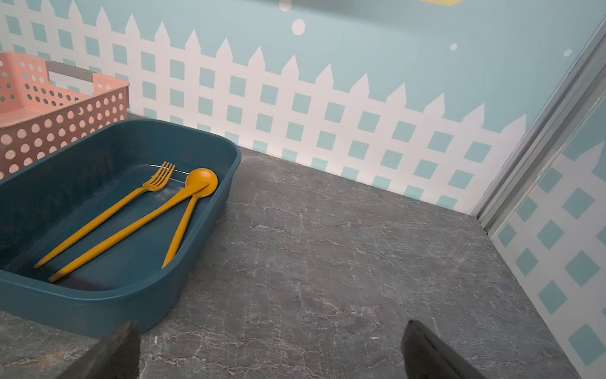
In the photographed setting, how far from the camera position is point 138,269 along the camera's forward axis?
0.746 feet

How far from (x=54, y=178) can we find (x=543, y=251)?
0.605 m

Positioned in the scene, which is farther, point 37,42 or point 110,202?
point 37,42

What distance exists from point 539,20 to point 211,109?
0.507m

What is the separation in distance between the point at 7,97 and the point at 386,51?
601 mm

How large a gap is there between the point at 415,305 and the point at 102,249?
1.033 feet

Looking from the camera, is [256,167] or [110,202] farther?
[256,167]

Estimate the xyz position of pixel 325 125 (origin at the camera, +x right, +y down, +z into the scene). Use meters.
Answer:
(0.037, -0.109, 0.495)

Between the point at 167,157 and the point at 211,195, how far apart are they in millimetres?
83

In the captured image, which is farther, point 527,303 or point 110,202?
point 527,303

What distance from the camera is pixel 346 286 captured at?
11.47 inches

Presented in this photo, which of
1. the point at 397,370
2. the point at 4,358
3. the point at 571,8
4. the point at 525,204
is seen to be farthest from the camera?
the point at 525,204

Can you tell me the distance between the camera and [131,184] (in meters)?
0.313

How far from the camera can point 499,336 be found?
0.970 feet

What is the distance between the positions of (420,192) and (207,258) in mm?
416

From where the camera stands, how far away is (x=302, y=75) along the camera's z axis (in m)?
0.460

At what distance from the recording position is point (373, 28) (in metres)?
0.419

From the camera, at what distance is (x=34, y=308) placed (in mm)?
153

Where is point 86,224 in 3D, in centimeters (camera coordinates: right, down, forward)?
(-22.3, 3.4, 24.9)

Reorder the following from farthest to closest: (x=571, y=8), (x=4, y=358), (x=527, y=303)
(x=571, y=8), (x=527, y=303), (x=4, y=358)

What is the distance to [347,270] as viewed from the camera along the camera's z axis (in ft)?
1.017

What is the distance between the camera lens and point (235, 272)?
260 mm

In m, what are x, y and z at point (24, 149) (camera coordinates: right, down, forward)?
(-0.283, -0.038, 0.239)
